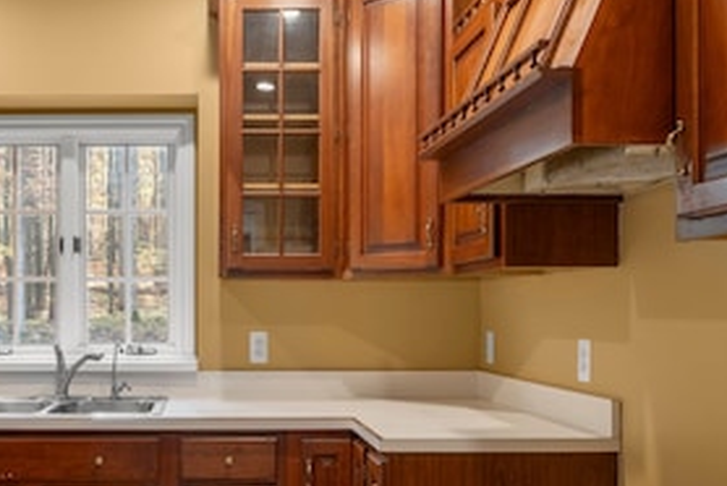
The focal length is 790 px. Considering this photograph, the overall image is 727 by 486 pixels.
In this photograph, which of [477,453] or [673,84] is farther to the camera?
[477,453]

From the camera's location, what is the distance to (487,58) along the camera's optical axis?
208cm

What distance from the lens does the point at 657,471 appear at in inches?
81.0

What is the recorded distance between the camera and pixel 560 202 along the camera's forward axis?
2268 mm

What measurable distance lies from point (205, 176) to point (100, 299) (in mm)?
675

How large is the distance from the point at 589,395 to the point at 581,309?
0.85ft

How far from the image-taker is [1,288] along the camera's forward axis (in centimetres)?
306

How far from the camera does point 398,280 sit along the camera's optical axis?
3.19 m

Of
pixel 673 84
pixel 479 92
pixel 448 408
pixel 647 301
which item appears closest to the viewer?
pixel 673 84

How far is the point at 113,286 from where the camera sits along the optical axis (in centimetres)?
315

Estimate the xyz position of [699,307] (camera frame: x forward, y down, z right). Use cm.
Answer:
(195, 15, 72)

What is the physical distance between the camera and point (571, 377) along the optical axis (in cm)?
251

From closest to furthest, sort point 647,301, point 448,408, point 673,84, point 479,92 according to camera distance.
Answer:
point 673,84 → point 479,92 → point 647,301 → point 448,408

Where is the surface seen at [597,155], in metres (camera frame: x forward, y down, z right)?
(1.67, -0.16, 0.43)

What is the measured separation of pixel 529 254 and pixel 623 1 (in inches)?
38.0

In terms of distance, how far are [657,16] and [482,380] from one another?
1.94 metres

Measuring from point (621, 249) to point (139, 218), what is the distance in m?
1.84

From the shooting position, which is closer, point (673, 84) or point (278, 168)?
point (673, 84)

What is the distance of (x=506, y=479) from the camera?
7.07ft

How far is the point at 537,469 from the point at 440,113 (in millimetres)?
1174

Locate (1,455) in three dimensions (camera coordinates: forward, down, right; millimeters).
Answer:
(2344, 692, -1174)

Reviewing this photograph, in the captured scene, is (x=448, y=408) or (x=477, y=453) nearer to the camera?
(x=477, y=453)

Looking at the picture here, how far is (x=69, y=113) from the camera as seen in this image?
10.4 feet
